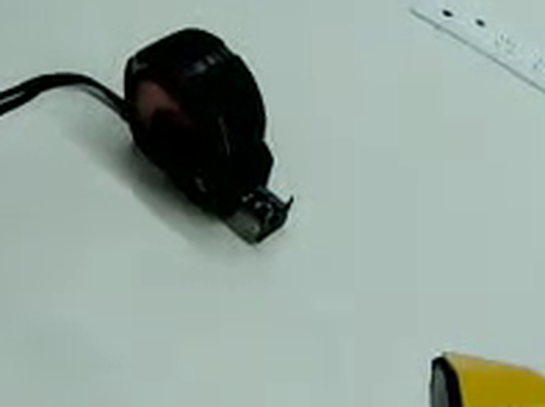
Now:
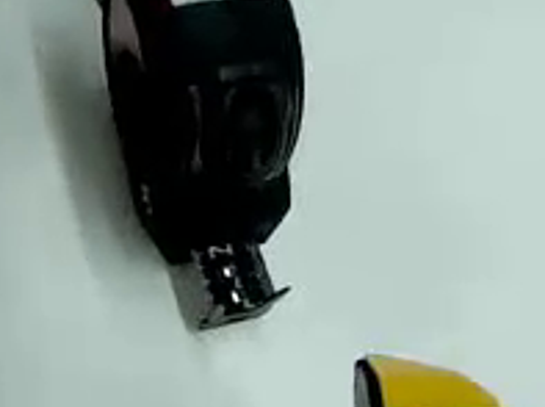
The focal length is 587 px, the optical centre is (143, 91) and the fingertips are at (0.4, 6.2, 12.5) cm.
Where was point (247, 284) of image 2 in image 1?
[271, 205]
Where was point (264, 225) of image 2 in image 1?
[265, 173]
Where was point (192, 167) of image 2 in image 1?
[226, 152]
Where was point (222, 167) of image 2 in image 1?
[240, 147]
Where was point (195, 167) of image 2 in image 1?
[228, 151]
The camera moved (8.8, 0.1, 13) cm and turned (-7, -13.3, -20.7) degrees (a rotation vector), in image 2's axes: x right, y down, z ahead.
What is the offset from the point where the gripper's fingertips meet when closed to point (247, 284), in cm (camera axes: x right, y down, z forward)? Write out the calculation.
Match in image 1: (271, 205)
Lens distortion: small
Without the rotation = (271, 205) rotated by (7, 13.3, 20.7) degrees = (377, 204)
Disparity in x = 377 - 247 = 130 px
Pixels from centre = 377 - 143 = 234 px
Depth = (focal length · move right - pixels from centre · move ahead) / disparity = (587 · 8.8 - 234 · 13) / 130 = (5165.6 - 3042) / 130 = 2123.6 / 130 = 16.3 cm
Right of the camera ≈ 3.0 cm
Down from the camera ≈ 5.7 cm
Offset = (right, down, depth) - fingertips = (3.0, 5.7, 16.3) - (0.4, 6.2, 12.5) = (2.6, -0.5, 3.8) cm
Would the fingertips close on that exact spot? no
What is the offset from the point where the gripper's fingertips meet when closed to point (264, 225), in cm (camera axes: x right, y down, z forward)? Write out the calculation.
Match in image 1: (265, 173)
Lens distortion: small
Without the rotation = (265, 173) rotated by (7, 13.3, 20.7) degrees = (384, 171)
Disparity in x = 384 - 264 = 120 px
Pixels from centre = 384 - 143 = 241 px
Depth = (focal length · move right - pixels from centre · move ahead) / disparity = (587 · 8.8 - 241 · 13) / 120 = (5165.6 - 3133) / 120 = 2032.6 / 120 = 16.9 cm
Right of the camera ≈ 3.6 cm
Down from the camera ≈ 4.0 cm
Offset = (right, down, depth) - fingertips = (3.6, 4.0, 16.9) - (0.4, 6.2, 12.5) = (3.2, -2.2, 4.4) cm
Would the fingertips close on that exact spot? no
